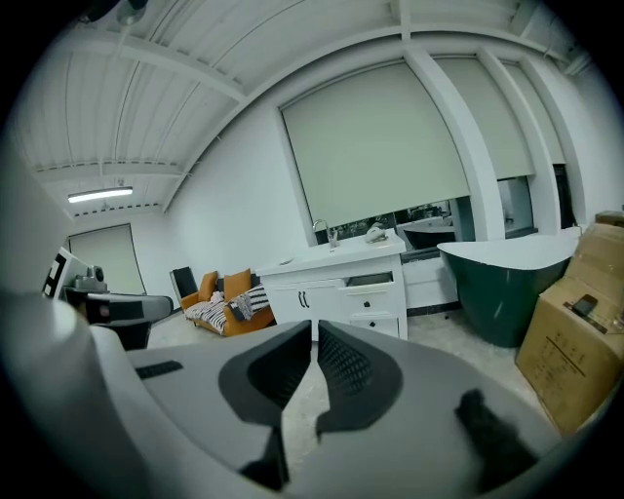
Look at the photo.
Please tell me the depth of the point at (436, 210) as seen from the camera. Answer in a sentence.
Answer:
Its depth is about 1.39 m.
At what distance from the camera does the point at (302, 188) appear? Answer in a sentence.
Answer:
The depth is 1.62 m.
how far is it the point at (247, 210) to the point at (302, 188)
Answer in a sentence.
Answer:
The distance is about 0.77 m.
